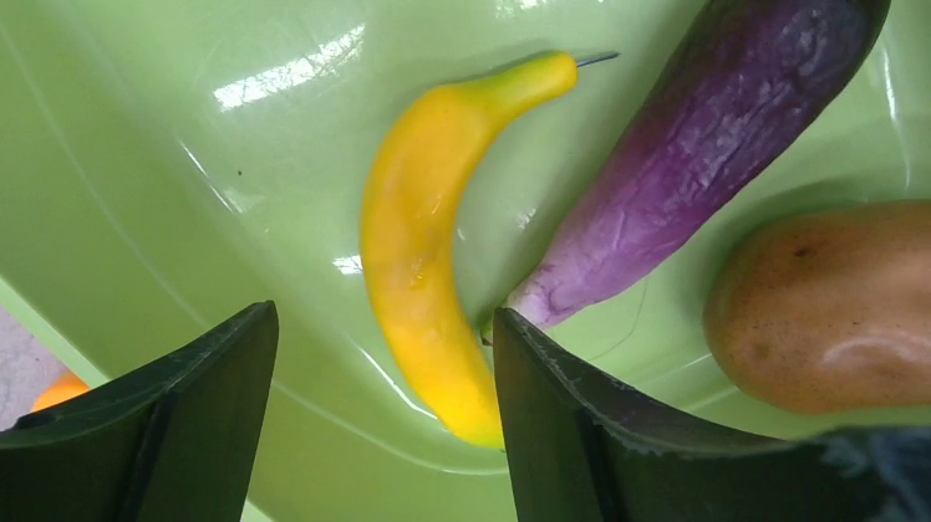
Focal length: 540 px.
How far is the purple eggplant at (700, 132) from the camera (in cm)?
15.5
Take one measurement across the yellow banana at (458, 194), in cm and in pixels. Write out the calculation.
Actual size ≈ 11.9 cm
Edge pixels: (418, 395), (482, 77)
Size in pixels = sqrt((482 - 418)^2 + (395 - 77)^2) = 324 px
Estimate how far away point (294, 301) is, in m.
0.225
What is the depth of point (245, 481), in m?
0.118
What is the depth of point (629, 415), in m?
0.075
